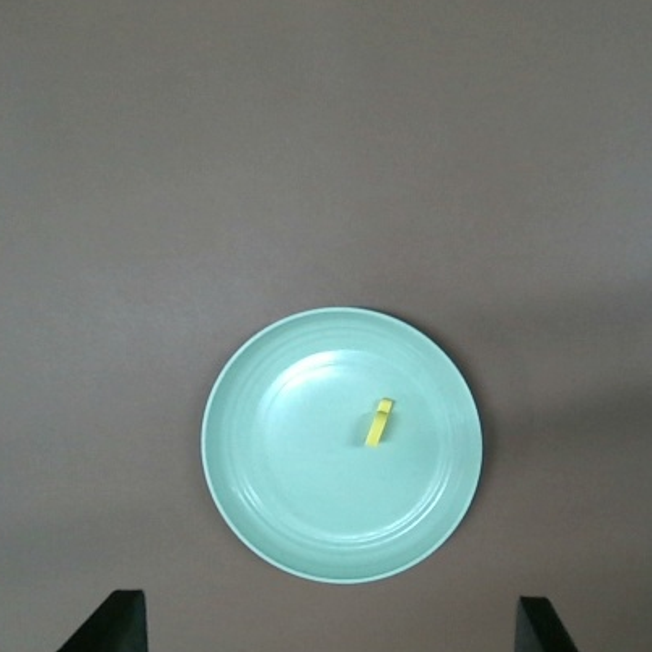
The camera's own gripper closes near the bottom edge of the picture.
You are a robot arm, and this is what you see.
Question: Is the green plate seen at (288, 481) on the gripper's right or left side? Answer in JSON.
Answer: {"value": "left"}

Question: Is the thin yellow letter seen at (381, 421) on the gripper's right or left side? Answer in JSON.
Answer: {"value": "right"}

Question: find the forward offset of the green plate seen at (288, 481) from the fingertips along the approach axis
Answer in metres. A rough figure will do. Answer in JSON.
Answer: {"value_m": 0.30}

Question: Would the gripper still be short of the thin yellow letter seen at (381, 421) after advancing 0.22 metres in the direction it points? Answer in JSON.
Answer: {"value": true}

